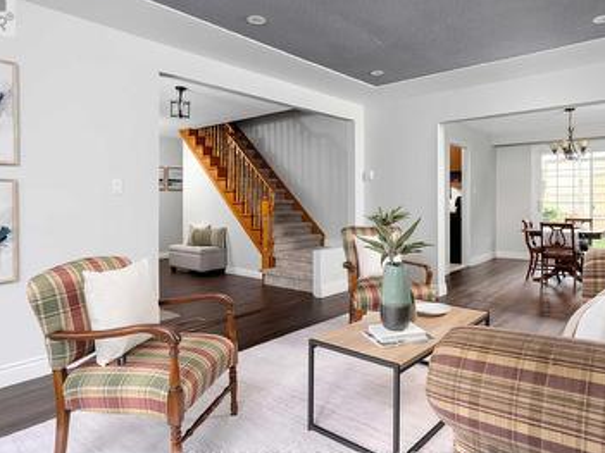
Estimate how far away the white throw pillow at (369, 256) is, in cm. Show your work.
Edges: (366, 236), (371, 277)
Real span: about 37.2 cm
Span in the image = sqrt((371 - 366)^2 + (277 - 236)^2) = 41 px
Focal length: about 420 px
Distance from the camera = focal length * real span / span in the image = 420 * 37.2 / 41 = 381.1 cm
